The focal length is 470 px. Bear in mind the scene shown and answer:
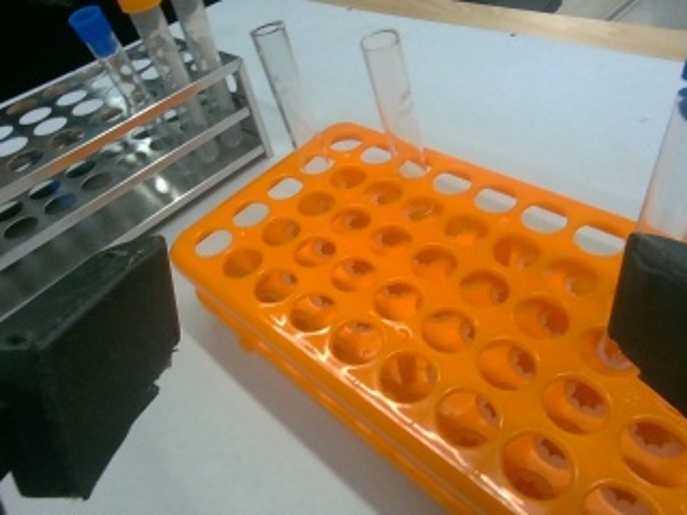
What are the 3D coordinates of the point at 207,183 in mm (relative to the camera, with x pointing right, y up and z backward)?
(-90, 49, -313)

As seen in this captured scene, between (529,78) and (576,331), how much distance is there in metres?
0.27

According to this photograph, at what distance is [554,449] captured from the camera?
0.428ft

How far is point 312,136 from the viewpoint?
0.24 m

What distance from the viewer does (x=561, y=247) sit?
6.83 inches

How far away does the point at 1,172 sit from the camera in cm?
24.3

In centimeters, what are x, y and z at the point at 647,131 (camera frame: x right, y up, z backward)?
(19.3, 8.0, -28.7)

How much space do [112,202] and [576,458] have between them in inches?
10.94

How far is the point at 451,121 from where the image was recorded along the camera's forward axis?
332mm

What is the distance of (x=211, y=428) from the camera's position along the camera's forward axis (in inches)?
7.99

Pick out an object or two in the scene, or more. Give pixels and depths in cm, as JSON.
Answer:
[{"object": "orange rack", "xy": [389, 312], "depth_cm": 17.0}]

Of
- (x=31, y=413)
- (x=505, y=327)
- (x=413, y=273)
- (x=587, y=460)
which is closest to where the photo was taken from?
(x=31, y=413)

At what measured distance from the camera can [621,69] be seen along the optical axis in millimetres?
341

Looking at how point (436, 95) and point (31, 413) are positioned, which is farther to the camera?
point (436, 95)

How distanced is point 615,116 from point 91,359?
0.34m

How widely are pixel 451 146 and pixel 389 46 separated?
0.15 meters

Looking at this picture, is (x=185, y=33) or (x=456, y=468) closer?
(x=456, y=468)

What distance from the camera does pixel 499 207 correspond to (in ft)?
0.69
